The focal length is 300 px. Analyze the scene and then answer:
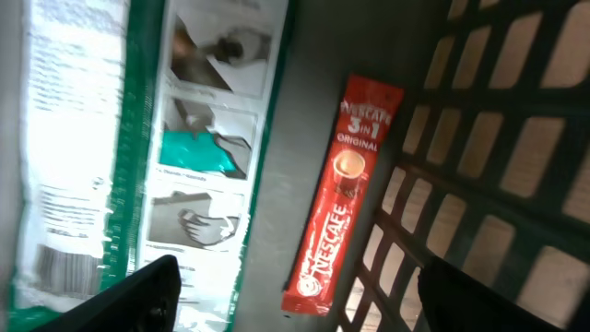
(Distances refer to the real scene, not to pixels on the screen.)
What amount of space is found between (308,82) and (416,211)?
0.308 ft

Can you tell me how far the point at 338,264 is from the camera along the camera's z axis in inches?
7.76

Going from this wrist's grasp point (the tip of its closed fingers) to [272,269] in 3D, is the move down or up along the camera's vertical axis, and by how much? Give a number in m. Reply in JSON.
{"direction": "down", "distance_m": 0.037}

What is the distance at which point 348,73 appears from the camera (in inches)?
7.00

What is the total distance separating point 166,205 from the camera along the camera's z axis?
0.178 meters

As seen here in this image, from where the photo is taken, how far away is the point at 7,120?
16.3 centimetres

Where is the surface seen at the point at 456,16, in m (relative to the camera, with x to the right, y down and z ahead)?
(0.083, -0.078, 0.154)

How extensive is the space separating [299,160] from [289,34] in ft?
0.242

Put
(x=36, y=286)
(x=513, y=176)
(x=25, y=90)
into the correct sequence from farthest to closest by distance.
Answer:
(x=36, y=286) > (x=25, y=90) > (x=513, y=176)

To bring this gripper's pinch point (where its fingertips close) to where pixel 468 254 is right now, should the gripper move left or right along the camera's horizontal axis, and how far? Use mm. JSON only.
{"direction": "right", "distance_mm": 68}

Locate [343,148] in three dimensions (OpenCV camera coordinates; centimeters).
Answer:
(2.8, -1.1, 18.3)

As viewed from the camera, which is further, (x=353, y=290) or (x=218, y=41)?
(x=353, y=290)

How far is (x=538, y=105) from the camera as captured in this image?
102 millimetres

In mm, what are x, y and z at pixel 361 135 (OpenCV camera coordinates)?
(39, -19, 180)

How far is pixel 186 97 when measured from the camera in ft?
0.542

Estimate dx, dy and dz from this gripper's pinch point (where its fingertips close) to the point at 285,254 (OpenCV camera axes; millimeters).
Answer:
(-7, 26, 108)

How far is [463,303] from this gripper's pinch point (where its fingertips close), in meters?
0.047

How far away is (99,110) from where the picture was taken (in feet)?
0.536

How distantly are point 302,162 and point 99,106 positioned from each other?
0.391 feet

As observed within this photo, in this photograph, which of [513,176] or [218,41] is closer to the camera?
[513,176]

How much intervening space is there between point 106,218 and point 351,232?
0.150 m

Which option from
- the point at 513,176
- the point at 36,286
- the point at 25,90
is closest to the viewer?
the point at 513,176

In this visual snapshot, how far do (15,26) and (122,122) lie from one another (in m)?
0.069

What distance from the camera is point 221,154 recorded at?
174 mm

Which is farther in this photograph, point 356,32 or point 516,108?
point 356,32

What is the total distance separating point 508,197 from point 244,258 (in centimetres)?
14.9

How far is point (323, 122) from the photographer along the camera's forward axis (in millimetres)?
183
